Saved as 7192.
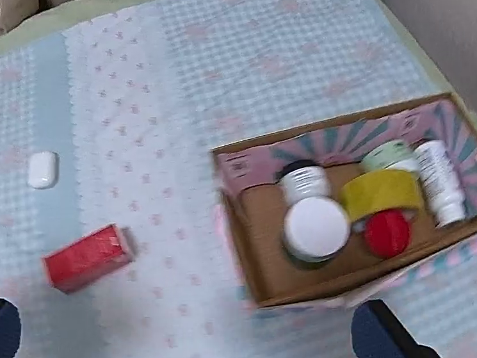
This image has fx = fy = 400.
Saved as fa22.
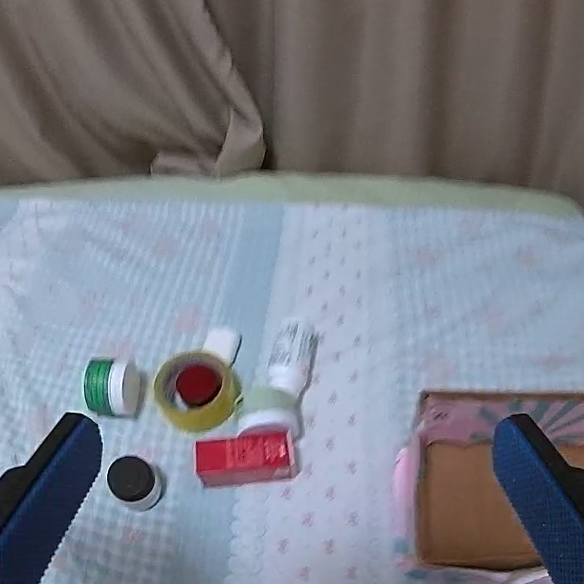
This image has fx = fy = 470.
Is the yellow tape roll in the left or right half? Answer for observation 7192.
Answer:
right
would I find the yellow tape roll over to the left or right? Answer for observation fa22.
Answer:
left
